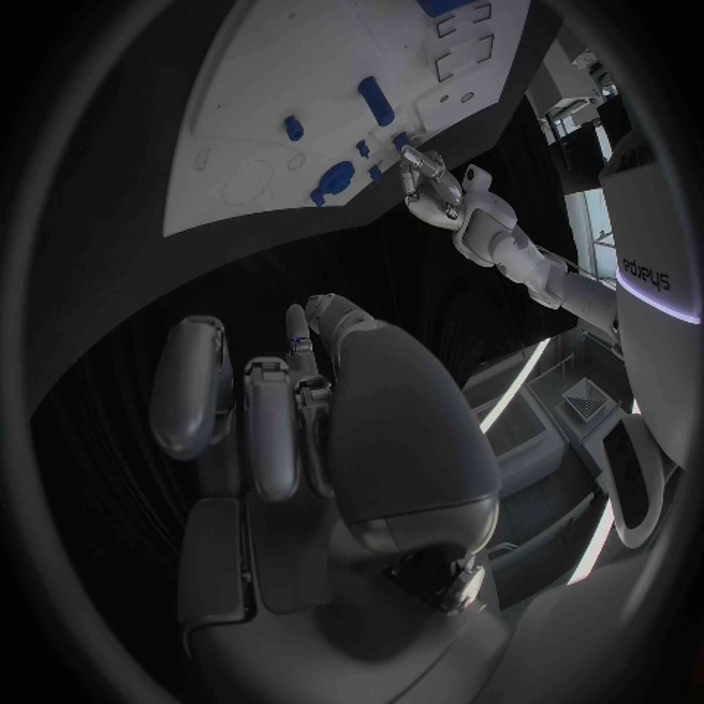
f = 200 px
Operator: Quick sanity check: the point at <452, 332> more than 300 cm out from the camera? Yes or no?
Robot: No
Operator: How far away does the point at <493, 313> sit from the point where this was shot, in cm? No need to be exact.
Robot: Roughly 125 cm.
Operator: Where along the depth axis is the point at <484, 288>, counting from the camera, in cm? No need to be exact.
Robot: The camera is 115 cm from the point at <484, 288>.
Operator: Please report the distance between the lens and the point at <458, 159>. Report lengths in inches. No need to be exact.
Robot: It's roughly 19 in from the lens.
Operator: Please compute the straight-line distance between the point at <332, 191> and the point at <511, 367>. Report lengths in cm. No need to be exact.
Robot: Estimated: 366 cm.
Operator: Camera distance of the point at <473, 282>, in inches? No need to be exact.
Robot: 44 in, roughly.
